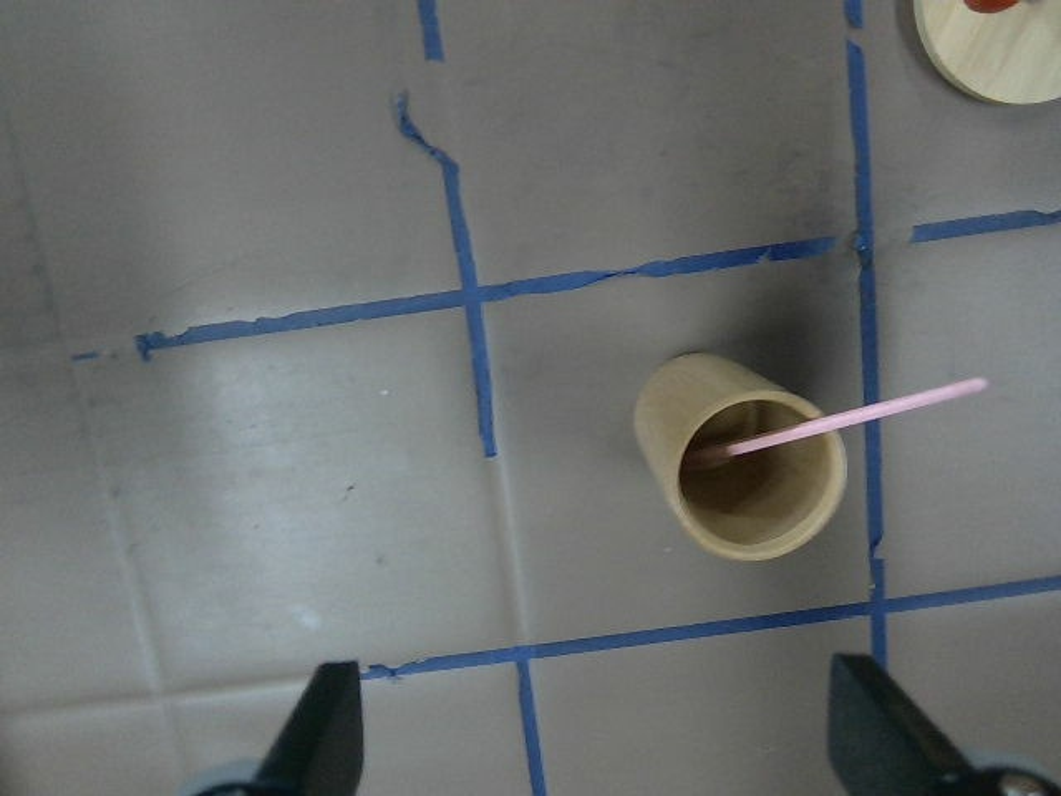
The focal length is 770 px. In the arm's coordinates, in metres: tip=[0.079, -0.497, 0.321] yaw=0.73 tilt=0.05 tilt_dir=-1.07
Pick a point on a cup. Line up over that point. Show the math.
Cup: at (760, 504)
Where the gripper would land: (561, 416)
Offset right in the picture ~ 0.103 m
Offset up in the picture ~ -0.037 m
Picture right, in the arm's axes = (cos(yaw), sin(yaw)) = (cos(0.73), sin(0.73)) = (0.745, 0.667)
Picture up, in the arm's axes = (-sin(yaw), cos(yaw)) = (-0.667, 0.745)
Move = offset right * picture right + offset up * picture up = 0.103 * (0.745, 0.667) + (-0.037) * (-0.667, 0.745) = (0.101, 0.041) m
Goal = tip + move = (0.079, -0.497) + (0.101, 0.041) = (0.180, -0.456) m
Distance to move = sqrt(0.101**2 + 0.041**2) = 0.109 m
Lined up to begin with (within 0.02 m)? 0.109 >= 0.02, so no
